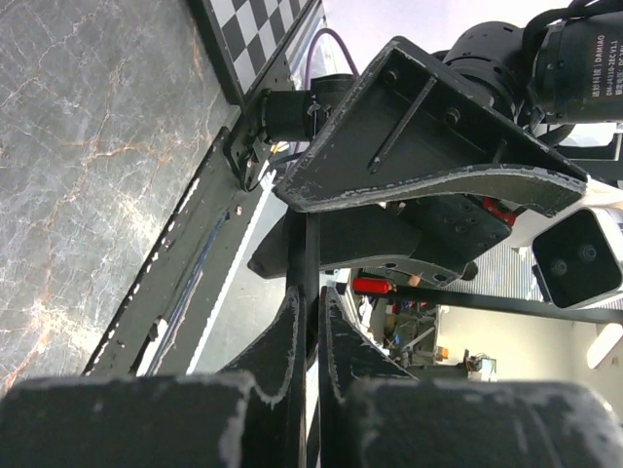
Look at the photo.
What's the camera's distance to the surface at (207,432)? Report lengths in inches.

around 1.2 inches

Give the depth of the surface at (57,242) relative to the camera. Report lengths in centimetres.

around 28.2 centimetres

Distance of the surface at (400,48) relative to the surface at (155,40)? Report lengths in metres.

around 0.266 metres

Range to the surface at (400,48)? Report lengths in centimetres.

around 16.6 centimetres

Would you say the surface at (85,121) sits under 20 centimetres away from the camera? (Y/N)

N

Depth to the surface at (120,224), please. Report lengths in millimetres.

around 333 millimetres

